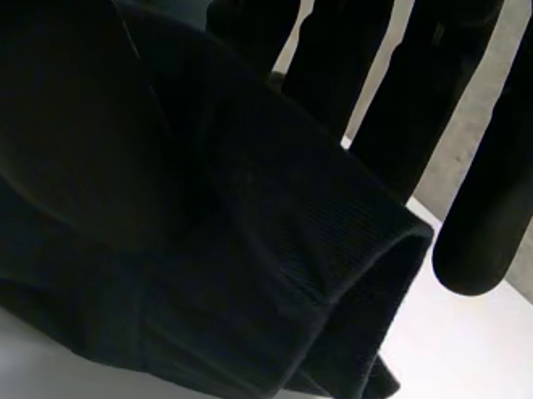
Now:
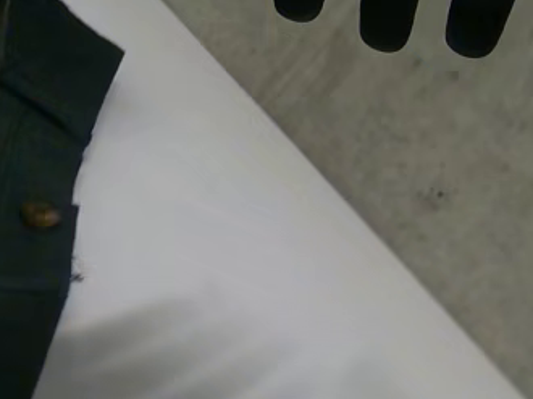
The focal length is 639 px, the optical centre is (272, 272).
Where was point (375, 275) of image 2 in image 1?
[501, 308]
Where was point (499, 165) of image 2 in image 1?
out of view
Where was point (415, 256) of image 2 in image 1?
out of view
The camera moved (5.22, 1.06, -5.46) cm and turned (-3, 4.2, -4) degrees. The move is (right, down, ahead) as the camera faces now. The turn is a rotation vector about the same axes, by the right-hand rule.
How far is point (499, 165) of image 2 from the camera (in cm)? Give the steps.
Same point in image 1: out of view, so can't triangulate
Estimated depth ≈ 62.7 cm
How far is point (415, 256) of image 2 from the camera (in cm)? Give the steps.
Same point in image 1: out of view, so can't triangulate
Estimated depth ≈ 67.8 cm
